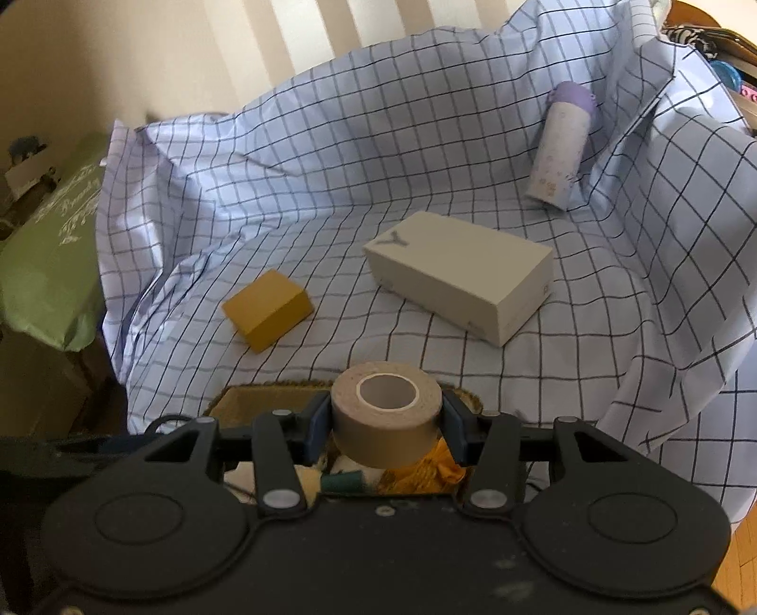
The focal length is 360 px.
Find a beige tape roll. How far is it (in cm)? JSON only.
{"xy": [366, 410], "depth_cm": 11.9}
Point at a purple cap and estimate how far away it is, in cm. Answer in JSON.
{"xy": [571, 92], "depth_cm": 36.3}
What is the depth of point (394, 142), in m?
0.51
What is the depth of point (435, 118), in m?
0.48
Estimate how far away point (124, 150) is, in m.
0.47
